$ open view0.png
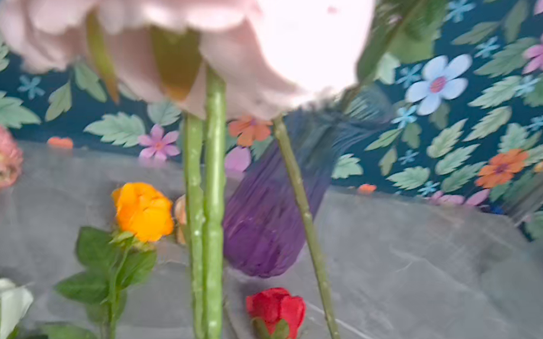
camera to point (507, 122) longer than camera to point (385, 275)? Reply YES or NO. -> YES
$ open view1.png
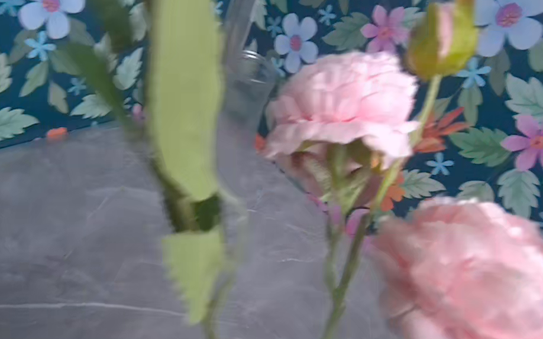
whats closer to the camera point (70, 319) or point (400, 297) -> In this photo, of point (70, 319) and point (400, 297), the one closer to the camera is point (400, 297).
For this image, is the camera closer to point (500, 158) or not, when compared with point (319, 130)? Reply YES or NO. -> NO
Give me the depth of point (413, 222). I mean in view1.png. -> Along the camera's viewing axis, point (413, 222) is 17.4 cm out.
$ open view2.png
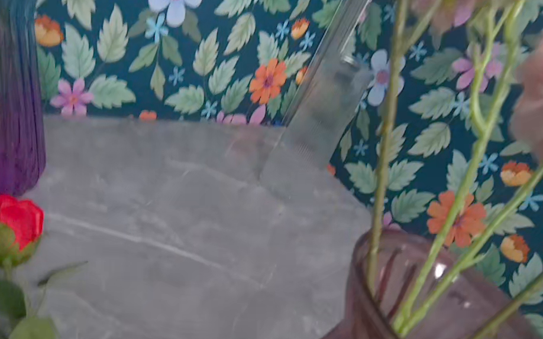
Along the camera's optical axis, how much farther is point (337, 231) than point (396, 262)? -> Relative to the camera, point (337, 231) is deeper than point (396, 262) by 41.4 cm.
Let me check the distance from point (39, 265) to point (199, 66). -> The vector from point (39, 265) to point (199, 66) has a length of 43.8 cm.
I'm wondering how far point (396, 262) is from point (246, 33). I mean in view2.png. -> From point (246, 33) to point (396, 262) it is 57.9 cm.
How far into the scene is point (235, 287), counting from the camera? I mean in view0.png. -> The camera is separated from point (235, 287) by 44.7 cm.
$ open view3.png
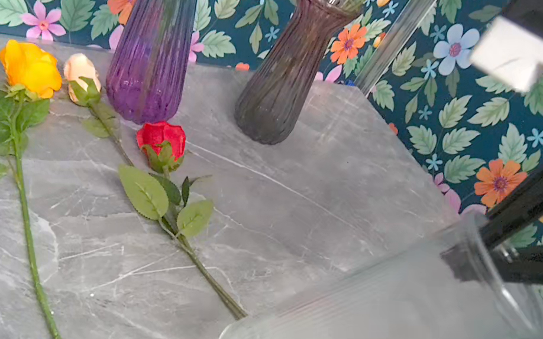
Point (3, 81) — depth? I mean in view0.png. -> Point (3, 81) lies at roughly 44.5 cm from the camera.
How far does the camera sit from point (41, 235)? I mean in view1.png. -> Point (41, 235) has a depth from the camera of 45.2 cm.
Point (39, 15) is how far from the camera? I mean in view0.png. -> The camera is separated from point (39, 15) by 6.1 cm.
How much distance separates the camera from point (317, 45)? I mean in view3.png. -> From where the picture was taken, point (317, 45) is about 58.3 cm away.
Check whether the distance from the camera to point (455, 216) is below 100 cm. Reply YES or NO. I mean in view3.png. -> YES
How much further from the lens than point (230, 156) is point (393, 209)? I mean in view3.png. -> From the viewpoint, point (393, 209) is farther than point (230, 156) by approximately 11.2 cm.
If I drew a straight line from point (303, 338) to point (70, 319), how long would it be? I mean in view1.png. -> The estimated distance from point (70, 319) to point (303, 338) is 28.6 cm.
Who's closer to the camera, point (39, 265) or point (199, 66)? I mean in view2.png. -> Depth-wise, of point (39, 265) and point (199, 66), the nearer is point (39, 265).
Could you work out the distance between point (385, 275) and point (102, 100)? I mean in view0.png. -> The direct distance between point (385, 275) and point (102, 100) works out to 44.2 cm.
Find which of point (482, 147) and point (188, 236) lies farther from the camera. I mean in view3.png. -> Of point (482, 147) and point (188, 236), the one sitting further away is point (482, 147).
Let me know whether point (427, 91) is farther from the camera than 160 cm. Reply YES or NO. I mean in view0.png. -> NO
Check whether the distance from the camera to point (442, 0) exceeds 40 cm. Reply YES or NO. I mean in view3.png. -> YES
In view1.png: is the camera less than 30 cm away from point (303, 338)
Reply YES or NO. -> NO
